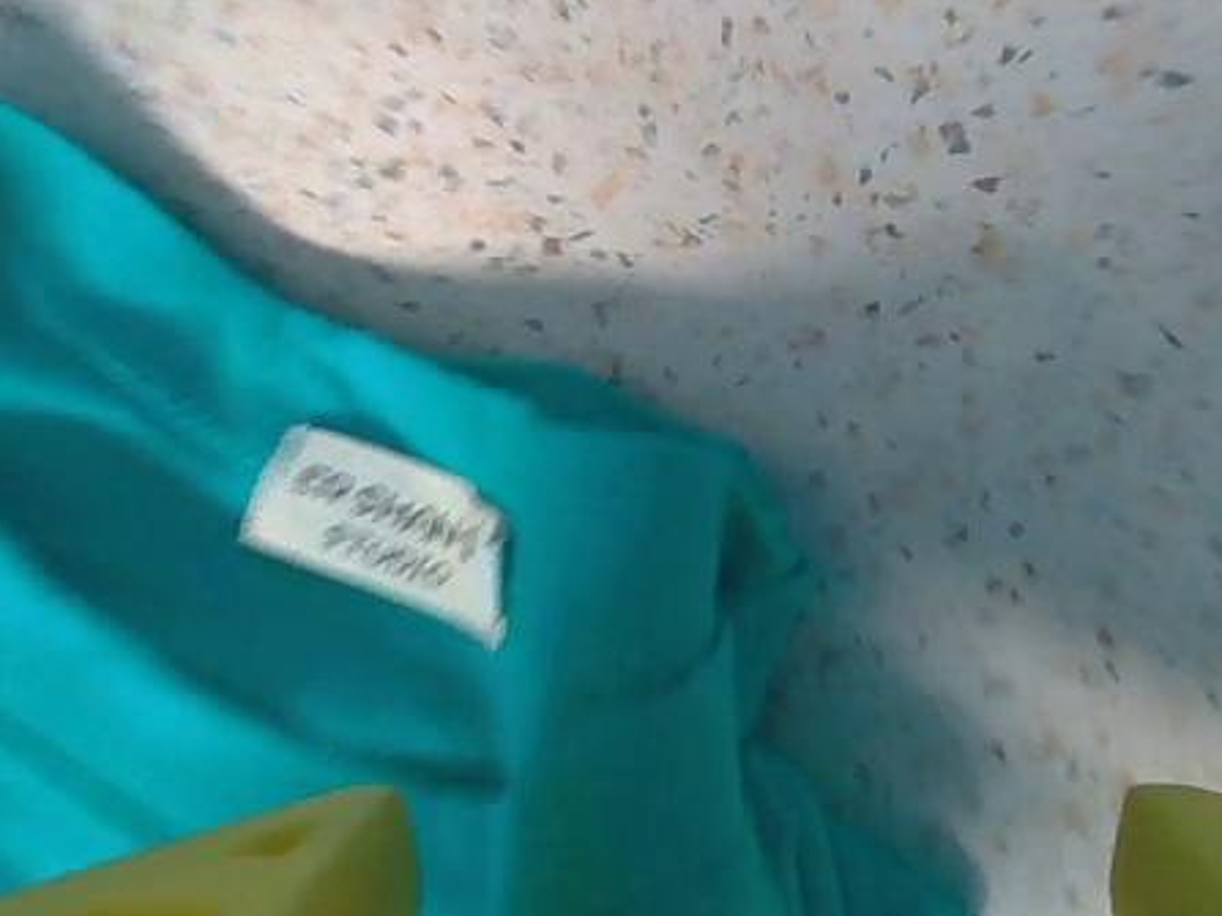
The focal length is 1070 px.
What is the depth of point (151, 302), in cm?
15.6
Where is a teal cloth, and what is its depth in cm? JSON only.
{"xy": [102, 679], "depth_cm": 12.7}
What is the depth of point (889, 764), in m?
0.14
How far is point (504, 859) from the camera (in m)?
0.11
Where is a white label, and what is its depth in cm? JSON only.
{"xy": [351, 512], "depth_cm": 13.6}
